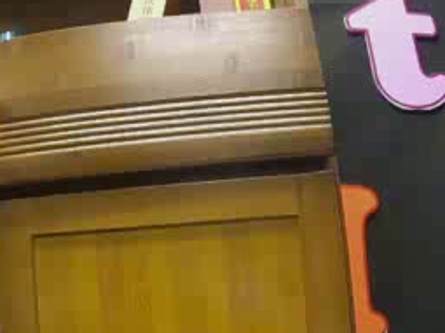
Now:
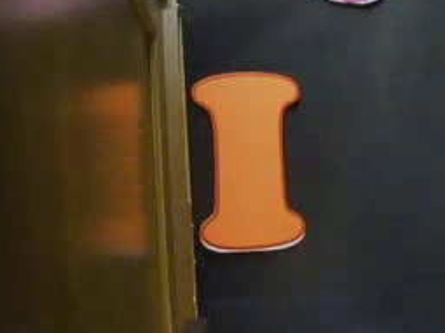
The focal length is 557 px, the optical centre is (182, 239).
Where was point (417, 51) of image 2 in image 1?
out of view
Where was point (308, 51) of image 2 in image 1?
[384, 159]
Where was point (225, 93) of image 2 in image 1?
hidden
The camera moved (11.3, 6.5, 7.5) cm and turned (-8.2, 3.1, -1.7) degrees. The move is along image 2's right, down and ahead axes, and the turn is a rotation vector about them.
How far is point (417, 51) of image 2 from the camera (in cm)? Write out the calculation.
Same point in image 1: out of view, so can't triangulate
Depth ~ 84.6 cm
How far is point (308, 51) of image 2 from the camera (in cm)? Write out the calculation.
Same point in image 1: (384, 159)
Lens distortion: too large to triangulate
Depth ~ 85.4 cm
